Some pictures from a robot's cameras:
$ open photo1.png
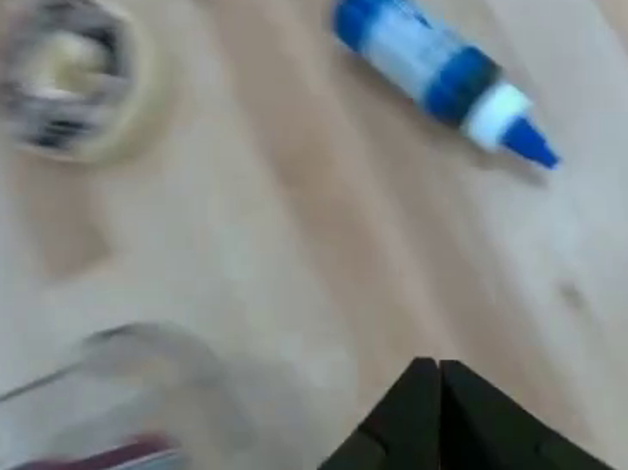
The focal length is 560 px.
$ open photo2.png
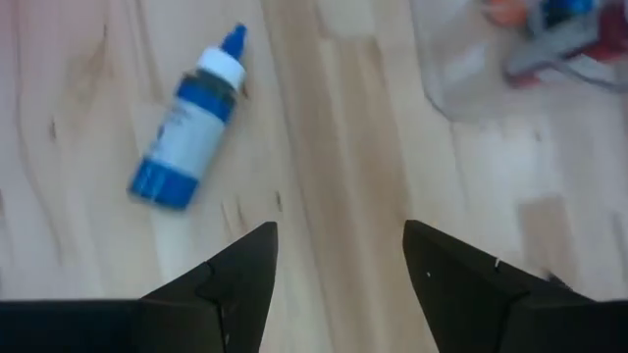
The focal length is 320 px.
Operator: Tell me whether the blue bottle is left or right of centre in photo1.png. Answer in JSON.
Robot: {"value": "right"}
